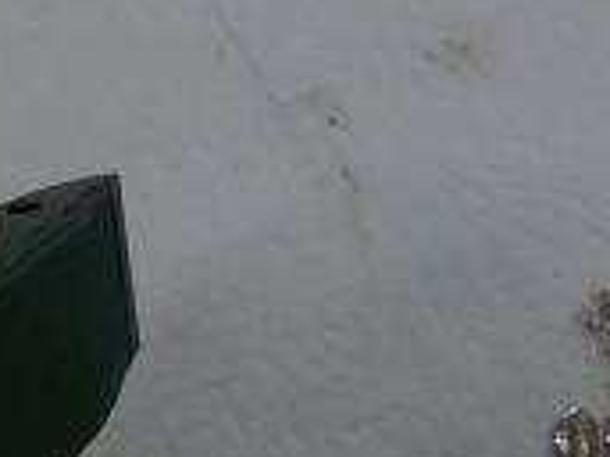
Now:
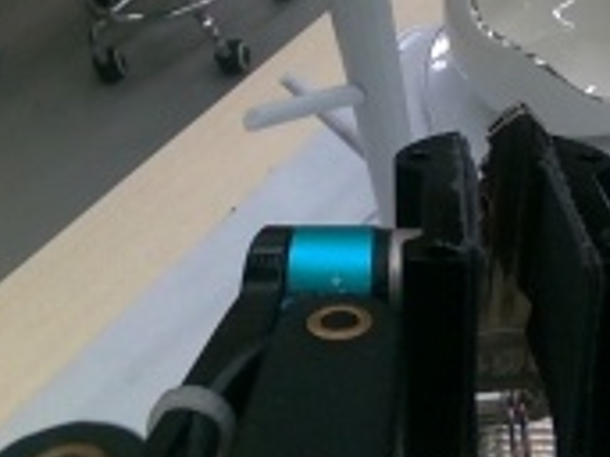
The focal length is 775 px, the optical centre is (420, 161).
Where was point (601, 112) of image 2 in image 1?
out of view
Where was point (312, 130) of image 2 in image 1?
out of view
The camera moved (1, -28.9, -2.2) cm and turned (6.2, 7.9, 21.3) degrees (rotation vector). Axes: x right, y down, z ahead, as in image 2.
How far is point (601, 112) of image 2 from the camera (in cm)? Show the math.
Match in image 1: out of view, so can't triangulate
Depth by eye ≈ 35.6 cm
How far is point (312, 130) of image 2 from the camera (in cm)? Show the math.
Match in image 1: out of view, so can't triangulate
Depth by eye ≈ 45.3 cm
